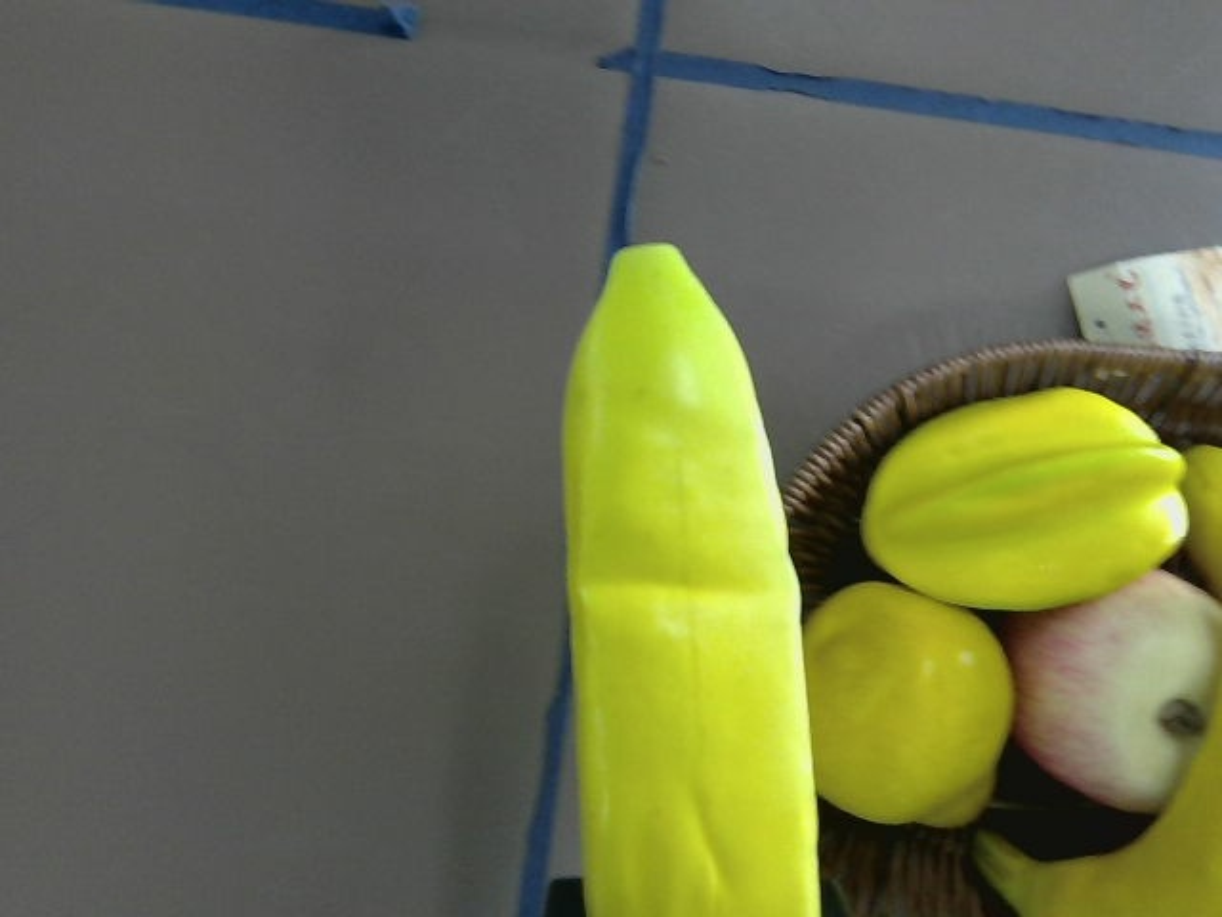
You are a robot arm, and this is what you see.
[request] Please tell me the depth of the starfruit at (1033, 501) as seen from the camera.
[reply] 27.6 cm
[request] How long would the starfruit at (1033, 501) be if I held it up to a ruler?
[reply] 10.2 cm
[request] Before I pick it up, is the starfruit at (1033, 501) wider than 3.2 cm?
[reply] yes
